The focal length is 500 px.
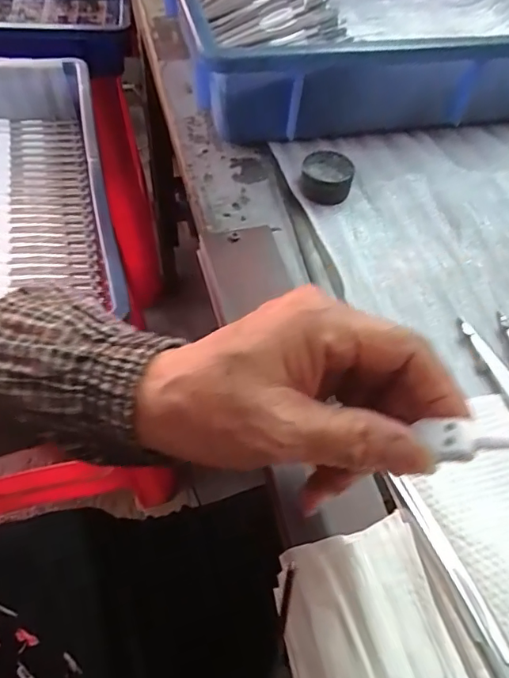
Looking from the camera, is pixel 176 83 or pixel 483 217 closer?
pixel 483 217

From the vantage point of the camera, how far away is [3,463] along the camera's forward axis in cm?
68.5

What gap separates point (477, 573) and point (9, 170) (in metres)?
0.651

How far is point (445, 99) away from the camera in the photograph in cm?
40.6

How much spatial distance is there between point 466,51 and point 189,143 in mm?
221

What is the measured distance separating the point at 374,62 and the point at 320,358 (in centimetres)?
29.3

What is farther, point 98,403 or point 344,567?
point 344,567

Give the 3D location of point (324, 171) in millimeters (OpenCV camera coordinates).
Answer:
(50, -120, 357)

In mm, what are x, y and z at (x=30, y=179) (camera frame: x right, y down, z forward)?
(-275, -196, 611)

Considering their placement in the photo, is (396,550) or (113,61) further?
(113,61)

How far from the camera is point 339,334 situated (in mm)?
172

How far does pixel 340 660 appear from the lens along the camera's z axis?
0.654 feet

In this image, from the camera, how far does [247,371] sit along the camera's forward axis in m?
0.170

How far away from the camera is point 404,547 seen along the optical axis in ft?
0.733

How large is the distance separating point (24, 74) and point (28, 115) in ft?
0.179

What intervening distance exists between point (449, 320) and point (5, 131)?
2.028 ft

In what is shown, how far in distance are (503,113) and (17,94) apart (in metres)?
0.579

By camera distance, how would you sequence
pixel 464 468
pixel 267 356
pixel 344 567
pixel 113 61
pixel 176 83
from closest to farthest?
1. pixel 267 356
2. pixel 344 567
3. pixel 464 468
4. pixel 176 83
5. pixel 113 61

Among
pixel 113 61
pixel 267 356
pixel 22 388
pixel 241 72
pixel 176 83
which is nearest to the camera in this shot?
pixel 267 356

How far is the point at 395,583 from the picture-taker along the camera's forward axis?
21.6 cm

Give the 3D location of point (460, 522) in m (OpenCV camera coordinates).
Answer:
(0.096, 0.086, 0.230)

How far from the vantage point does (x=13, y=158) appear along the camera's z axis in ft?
2.081

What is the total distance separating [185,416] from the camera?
0.172 m
